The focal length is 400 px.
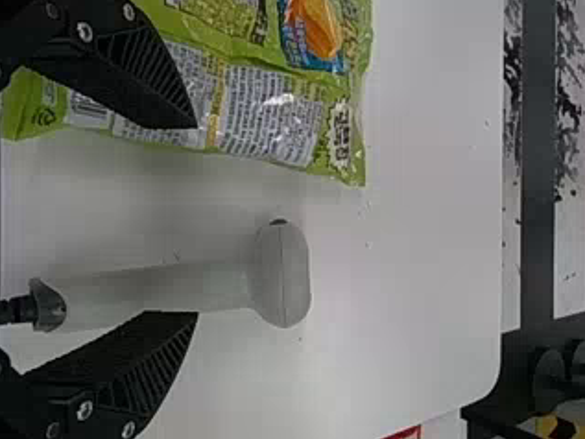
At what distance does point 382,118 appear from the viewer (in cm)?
36.6

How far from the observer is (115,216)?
0.26 m

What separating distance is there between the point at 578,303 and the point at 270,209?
2468 millimetres

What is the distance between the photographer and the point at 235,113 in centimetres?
25.1

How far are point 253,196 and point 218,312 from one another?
0.09 m

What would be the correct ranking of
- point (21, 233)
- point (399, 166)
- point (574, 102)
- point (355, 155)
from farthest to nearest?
1. point (574, 102)
2. point (399, 166)
3. point (355, 155)
4. point (21, 233)

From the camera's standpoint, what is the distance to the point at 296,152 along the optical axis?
0.28m

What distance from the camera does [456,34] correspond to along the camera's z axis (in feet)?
1.38

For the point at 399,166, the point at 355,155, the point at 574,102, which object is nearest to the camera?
the point at 355,155

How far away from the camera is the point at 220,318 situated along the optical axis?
289mm

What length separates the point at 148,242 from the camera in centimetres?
26.6

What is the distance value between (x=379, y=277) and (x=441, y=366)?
5.28 inches

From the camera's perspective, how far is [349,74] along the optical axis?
293 mm

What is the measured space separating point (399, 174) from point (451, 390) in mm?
241

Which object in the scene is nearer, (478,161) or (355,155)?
(355,155)

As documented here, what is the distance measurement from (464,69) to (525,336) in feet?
6.00

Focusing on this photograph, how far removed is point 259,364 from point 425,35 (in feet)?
1.15

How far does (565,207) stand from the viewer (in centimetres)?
201.5

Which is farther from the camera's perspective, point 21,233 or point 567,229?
point 567,229

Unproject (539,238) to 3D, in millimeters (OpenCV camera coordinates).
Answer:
(1239, 97, 1885)

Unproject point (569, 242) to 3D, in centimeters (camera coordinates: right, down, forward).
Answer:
(151.5, 12.7, 203.8)

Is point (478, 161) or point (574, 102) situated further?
point (574, 102)

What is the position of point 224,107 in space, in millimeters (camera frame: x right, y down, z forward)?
(-41, -68, 248)
